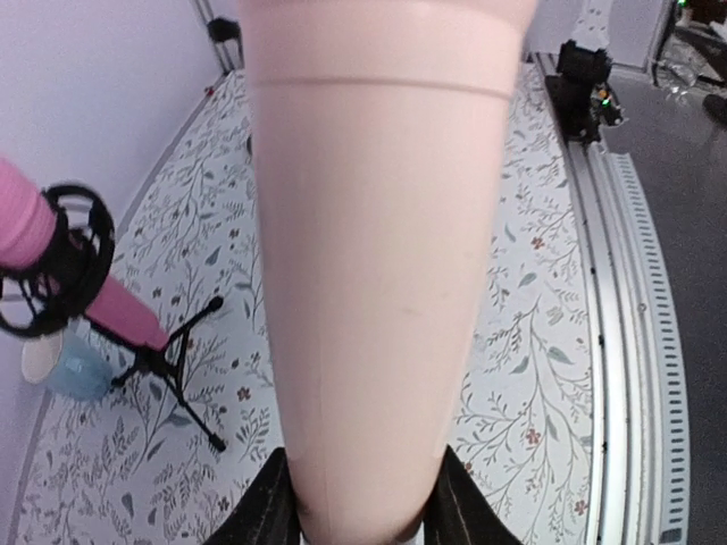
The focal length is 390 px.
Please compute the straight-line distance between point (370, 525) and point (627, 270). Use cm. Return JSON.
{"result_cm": 48.5}
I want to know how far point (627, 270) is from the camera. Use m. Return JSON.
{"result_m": 0.411}
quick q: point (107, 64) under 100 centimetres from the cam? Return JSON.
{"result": true}
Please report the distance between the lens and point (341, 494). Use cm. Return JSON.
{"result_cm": 6.1}
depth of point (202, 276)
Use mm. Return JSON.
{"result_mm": 504}
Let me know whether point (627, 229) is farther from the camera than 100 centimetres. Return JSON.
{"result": false}
